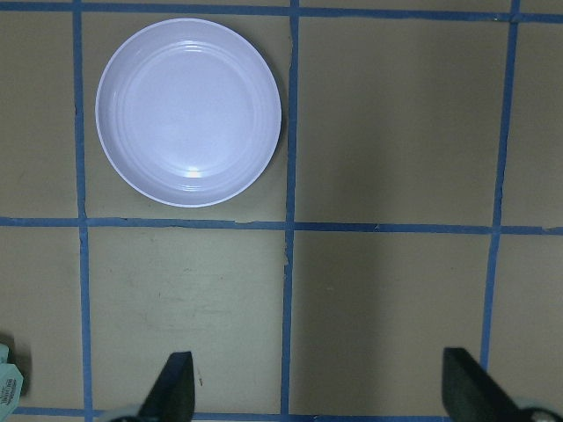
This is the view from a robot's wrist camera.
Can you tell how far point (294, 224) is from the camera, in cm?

~48.1 cm.

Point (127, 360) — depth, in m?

~0.498 m.

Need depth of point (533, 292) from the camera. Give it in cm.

~49.1 cm.

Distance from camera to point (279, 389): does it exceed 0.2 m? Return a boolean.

True

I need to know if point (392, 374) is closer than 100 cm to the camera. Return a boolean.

True

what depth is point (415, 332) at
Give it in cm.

~49.6 cm.

